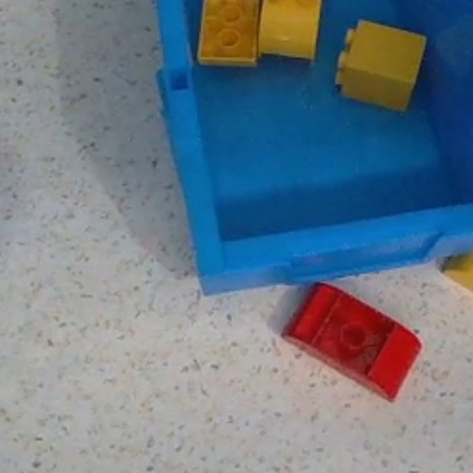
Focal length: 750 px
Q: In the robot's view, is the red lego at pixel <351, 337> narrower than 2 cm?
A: no
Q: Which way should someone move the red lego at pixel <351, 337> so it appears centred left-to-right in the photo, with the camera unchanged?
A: left
